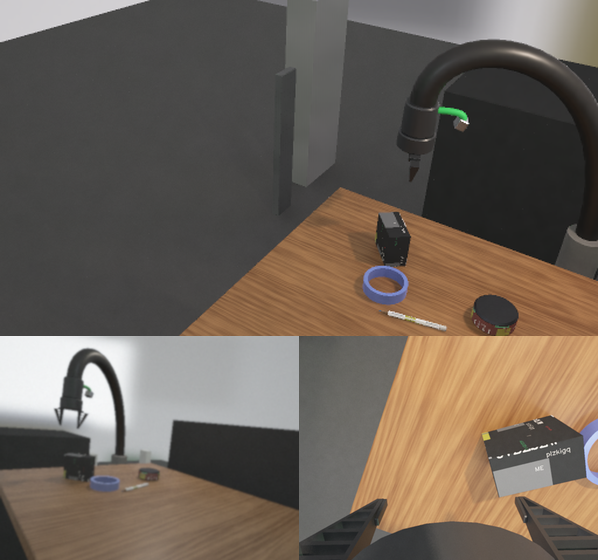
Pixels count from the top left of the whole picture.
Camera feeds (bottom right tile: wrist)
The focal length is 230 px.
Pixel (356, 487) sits 143.8 cm from the camera.
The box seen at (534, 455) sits 22.3 cm from the camera.
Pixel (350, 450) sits 134.4 cm from the camera.
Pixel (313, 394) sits 122.9 cm from the camera.
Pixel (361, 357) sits 114.8 cm from the camera.
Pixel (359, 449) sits 133.9 cm from the camera.
